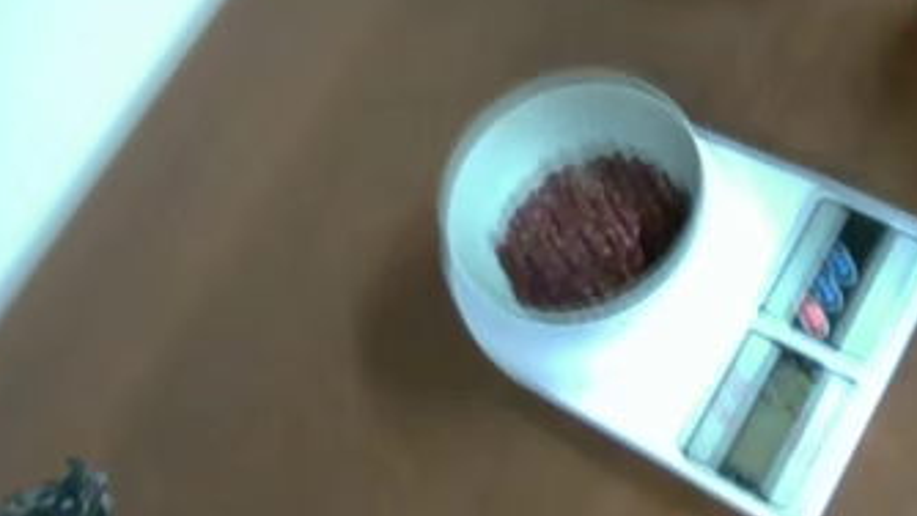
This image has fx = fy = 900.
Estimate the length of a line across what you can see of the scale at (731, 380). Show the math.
Actual span ≈ 15.8 cm
Opposite edges: (612, 434), (754, 149)
Span in pixels = √((754 - 612)² + (434 - 149)²) = 318 px
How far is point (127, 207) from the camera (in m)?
0.605
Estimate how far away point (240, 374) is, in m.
0.515
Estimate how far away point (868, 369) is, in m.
0.394
